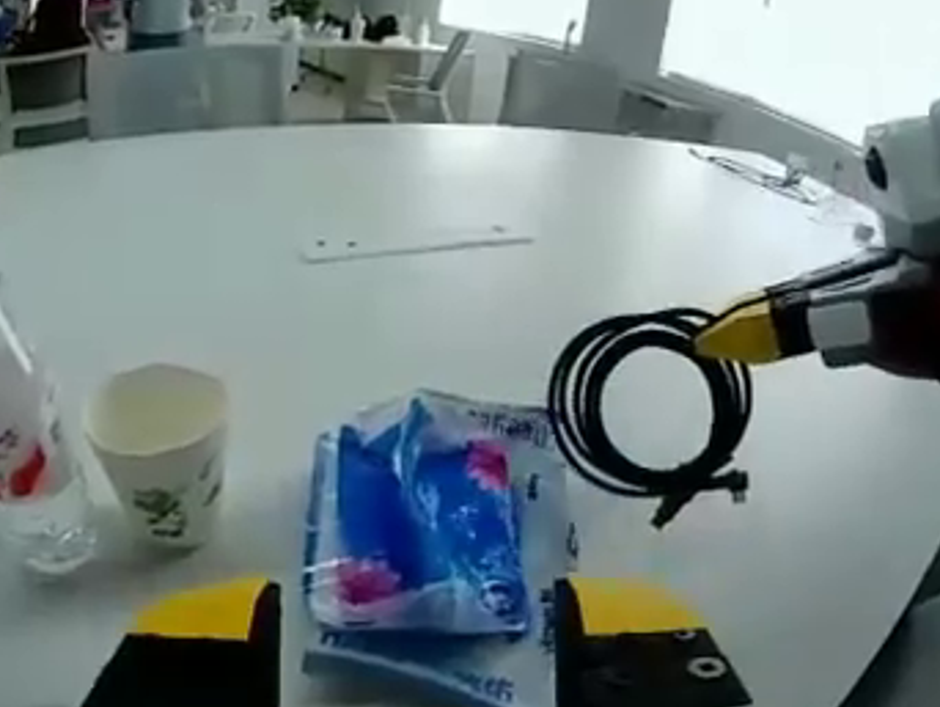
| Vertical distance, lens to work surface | 258 millimetres |
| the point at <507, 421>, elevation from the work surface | 23 millimetres |
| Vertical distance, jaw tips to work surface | 149 millimetres |
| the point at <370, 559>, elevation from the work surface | 29 millimetres |
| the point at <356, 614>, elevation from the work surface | 25 millimetres |
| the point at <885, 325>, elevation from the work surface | 180 millimetres |
